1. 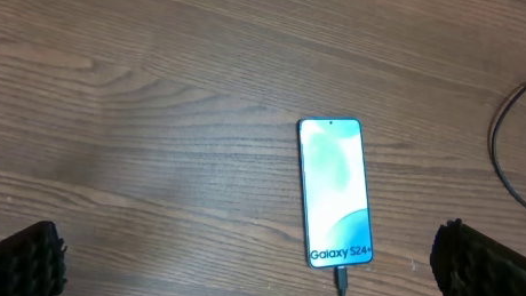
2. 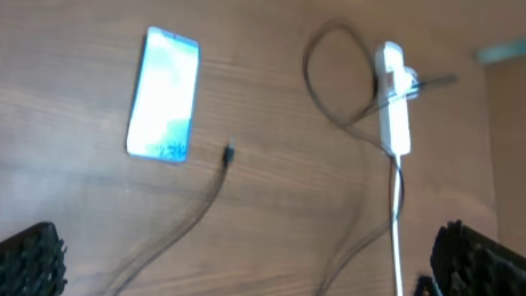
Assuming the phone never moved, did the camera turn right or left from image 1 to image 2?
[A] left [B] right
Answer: B
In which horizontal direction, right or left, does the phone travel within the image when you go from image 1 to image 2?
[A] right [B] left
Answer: B
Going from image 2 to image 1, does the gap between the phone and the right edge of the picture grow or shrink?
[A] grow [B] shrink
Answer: B
